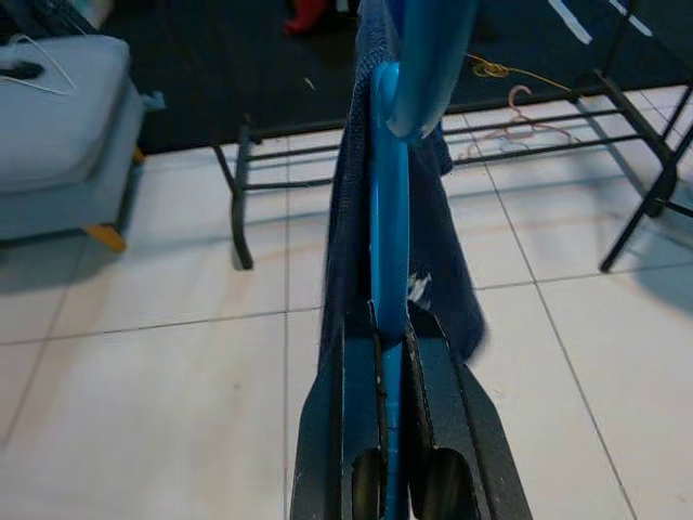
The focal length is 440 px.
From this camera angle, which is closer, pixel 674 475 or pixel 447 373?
pixel 447 373

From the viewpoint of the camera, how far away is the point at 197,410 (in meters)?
0.826

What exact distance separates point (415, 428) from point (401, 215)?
0.037 meters

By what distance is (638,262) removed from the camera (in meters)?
0.908

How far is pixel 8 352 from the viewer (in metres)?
0.915

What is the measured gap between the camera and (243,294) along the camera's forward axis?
0.950m

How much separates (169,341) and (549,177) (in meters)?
0.958

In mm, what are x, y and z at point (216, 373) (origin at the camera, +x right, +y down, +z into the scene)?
(-263, 245, 864)

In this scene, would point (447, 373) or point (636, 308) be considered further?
point (636, 308)

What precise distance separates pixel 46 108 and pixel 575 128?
49.13 inches

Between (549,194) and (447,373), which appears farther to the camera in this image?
(549,194)

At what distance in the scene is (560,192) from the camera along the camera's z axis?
1036 mm

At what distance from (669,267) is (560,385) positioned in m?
0.371

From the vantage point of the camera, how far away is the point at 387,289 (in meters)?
0.083

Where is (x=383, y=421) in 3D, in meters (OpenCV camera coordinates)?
(0.006, 0.027, 0.067)

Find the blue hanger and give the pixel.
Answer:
[390,206]

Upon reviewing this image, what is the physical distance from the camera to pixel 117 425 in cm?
82.1

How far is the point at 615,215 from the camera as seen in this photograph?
98.3 centimetres
